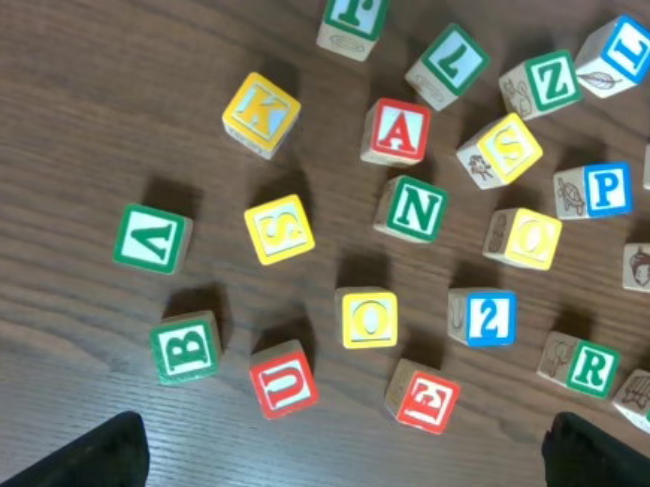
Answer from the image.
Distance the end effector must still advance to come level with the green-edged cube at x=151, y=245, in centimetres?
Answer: It's 15.1 cm.
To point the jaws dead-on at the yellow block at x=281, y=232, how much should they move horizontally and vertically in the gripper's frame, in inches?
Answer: The in-plane displacement from the gripper axis to the yellow block at x=281, y=232 amounts to 1.2 in left and 0.8 in down.
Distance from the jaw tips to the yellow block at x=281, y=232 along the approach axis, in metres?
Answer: Approx. 0.164 m.
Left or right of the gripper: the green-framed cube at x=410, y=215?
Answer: Going by the photo, right.
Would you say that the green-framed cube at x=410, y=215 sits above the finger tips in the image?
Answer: Yes.
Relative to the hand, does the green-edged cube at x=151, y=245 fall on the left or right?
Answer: It's left for the green-edged cube at x=151, y=245.
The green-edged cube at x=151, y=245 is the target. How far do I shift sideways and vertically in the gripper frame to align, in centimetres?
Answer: The sideways and vertical offset from the gripper's axis to the green-edged cube at x=151, y=245 is 9.5 cm left and 2.3 cm down.
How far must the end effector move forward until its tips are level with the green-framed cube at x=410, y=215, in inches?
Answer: Approximately 7.0 in.
